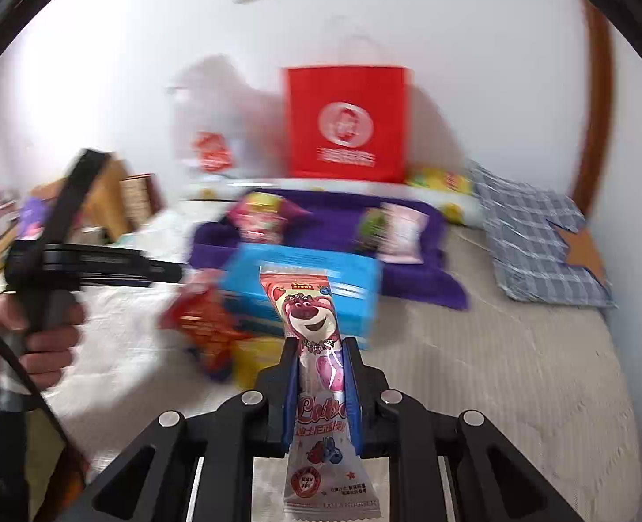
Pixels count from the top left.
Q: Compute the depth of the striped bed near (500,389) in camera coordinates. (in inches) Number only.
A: 8.1
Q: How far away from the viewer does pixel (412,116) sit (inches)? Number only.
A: 20.0
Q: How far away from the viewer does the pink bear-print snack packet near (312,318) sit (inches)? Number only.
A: 4.8
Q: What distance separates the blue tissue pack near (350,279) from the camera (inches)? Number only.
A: 10.1
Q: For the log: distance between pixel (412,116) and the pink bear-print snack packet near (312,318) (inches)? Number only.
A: 21.8
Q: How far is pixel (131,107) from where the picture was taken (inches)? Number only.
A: 24.7
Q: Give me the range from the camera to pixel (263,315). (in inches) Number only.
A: 10.2
